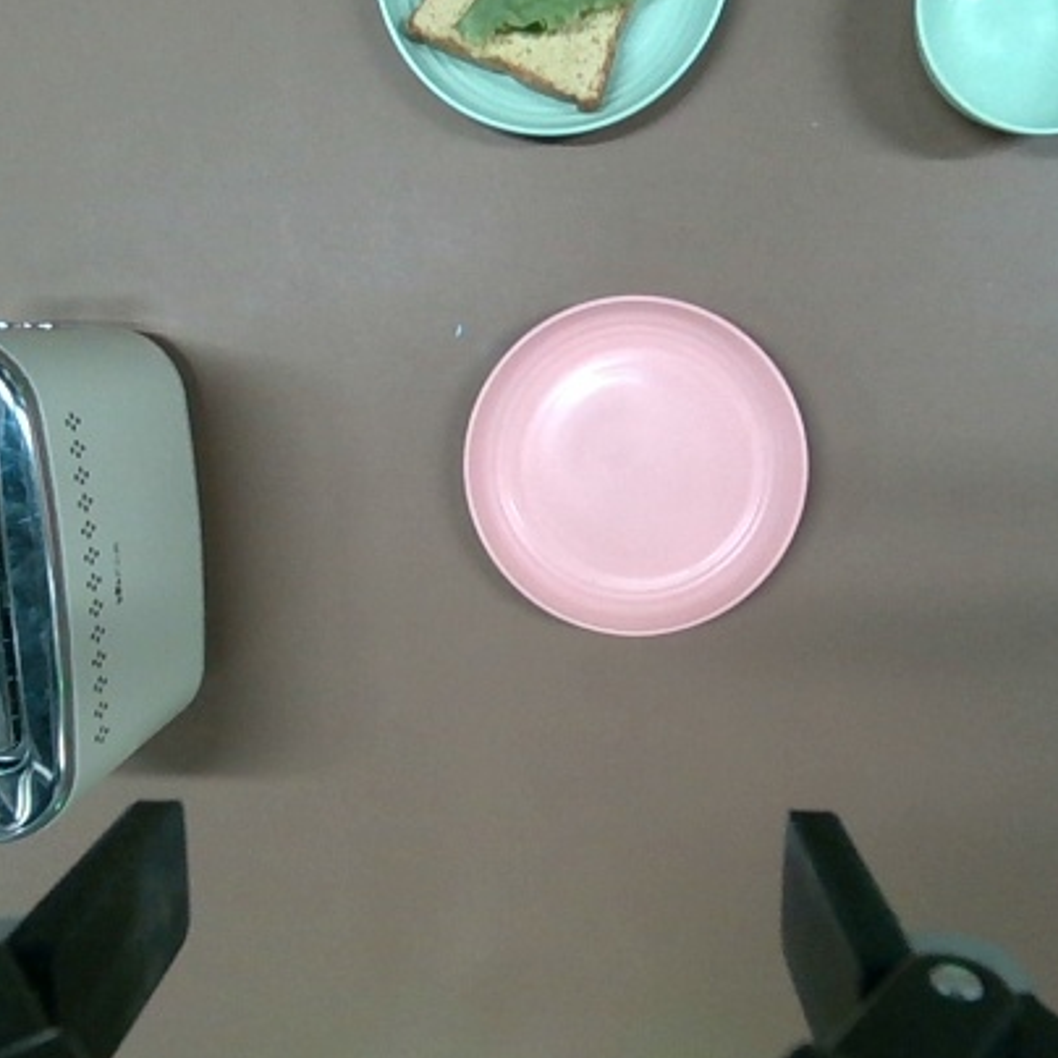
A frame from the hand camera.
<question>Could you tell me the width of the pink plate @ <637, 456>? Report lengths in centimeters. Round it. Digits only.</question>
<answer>20</answer>
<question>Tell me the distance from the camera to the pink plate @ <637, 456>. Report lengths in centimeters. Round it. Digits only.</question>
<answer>61</answer>
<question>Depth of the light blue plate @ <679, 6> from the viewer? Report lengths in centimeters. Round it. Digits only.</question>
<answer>56</answer>
